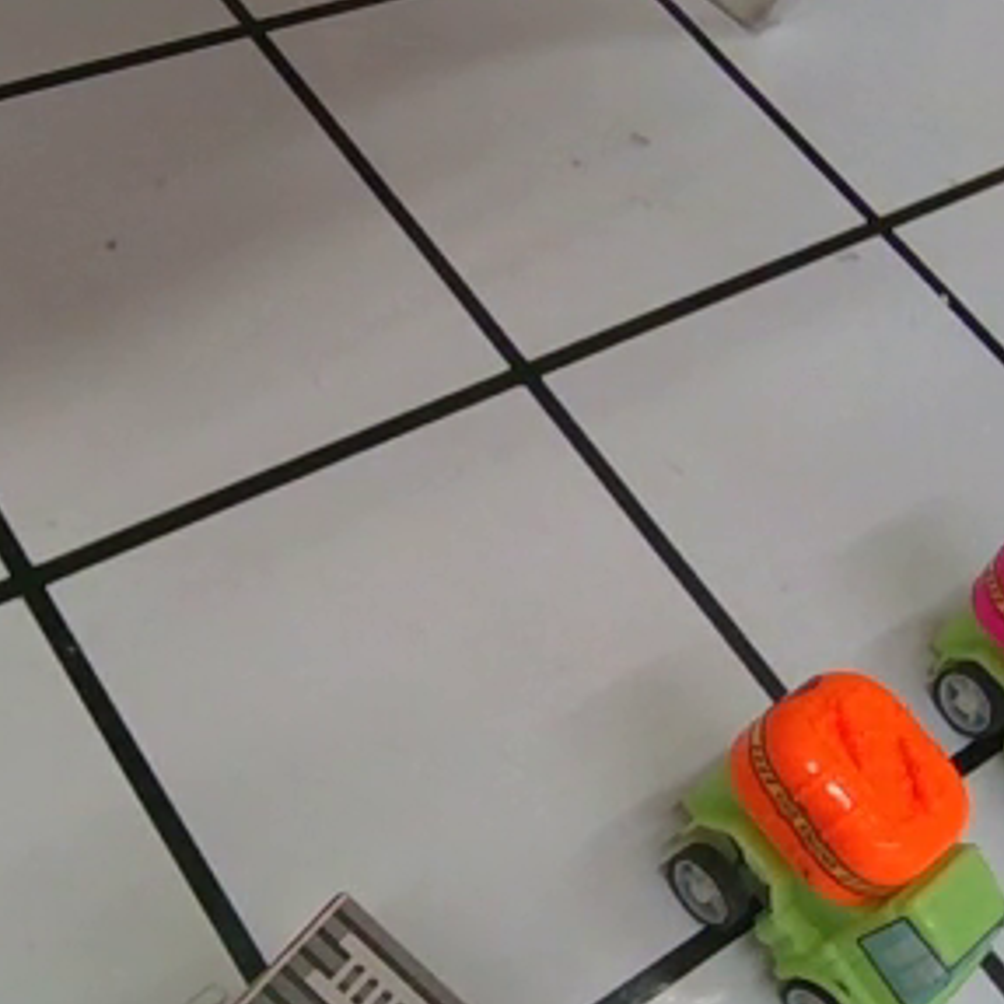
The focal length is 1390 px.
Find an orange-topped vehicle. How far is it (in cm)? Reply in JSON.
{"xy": [820, 841], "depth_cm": 18.5}
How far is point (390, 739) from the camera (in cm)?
21.4
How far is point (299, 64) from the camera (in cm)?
28.8
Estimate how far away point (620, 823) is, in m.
0.21
